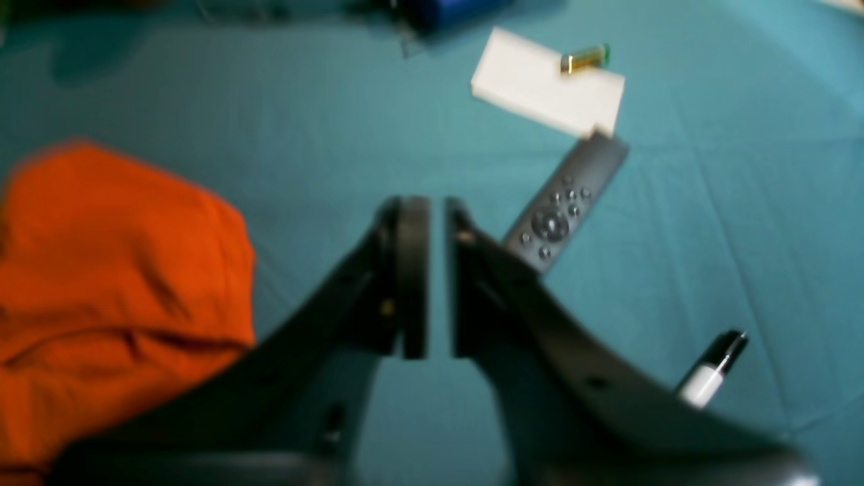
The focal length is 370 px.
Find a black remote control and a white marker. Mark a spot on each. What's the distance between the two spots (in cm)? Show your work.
Black remote control: at (550, 220), depth: about 29.0 cm
White marker: at (700, 385), depth: about 26.6 cm
Gap in the image plane: about 15.8 cm
Depth gap = 29.0 - 26.6 = 2.4 cm
Distance = sqrt(gap in the image plane^2 + depth gap^2) = sqrt(15.8^2 + 2.4^2) = 16.0 cm
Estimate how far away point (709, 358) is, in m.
0.279
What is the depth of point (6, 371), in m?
0.198
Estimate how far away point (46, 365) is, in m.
0.204
